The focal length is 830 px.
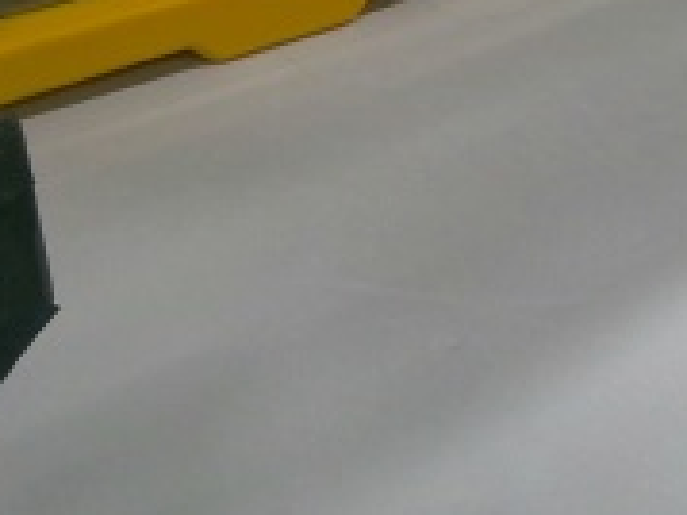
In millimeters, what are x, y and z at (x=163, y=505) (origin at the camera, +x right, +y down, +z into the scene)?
(-31, 43, 150)

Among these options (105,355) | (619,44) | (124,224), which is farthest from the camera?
(619,44)

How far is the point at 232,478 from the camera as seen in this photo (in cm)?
15.4

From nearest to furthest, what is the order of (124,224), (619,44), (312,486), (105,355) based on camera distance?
(312,486) < (105,355) < (124,224) < (619,44)

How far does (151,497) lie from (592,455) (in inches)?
3.17

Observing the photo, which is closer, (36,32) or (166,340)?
(166,340)

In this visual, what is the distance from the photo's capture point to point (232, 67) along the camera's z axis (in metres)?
0.252

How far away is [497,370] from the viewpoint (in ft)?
0.559

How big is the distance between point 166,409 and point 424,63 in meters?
0.140

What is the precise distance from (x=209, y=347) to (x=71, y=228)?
51mm

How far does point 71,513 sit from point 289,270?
67mm

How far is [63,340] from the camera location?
0.177 meters

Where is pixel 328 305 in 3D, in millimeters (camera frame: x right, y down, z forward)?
(-3, 10, 184)

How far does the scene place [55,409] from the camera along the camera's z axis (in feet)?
0.541

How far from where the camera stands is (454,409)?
0.164m

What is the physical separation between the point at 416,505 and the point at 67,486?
6.1cm

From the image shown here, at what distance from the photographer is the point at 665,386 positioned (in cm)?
16.7

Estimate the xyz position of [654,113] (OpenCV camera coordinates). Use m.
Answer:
(0.092, -0.042, 0.237)

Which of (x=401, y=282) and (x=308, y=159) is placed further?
(x=308, y=159)

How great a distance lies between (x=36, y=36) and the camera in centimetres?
21.7

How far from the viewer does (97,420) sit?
163mm

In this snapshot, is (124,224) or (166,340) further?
(124,224)

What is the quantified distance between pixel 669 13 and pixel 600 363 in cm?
16.5
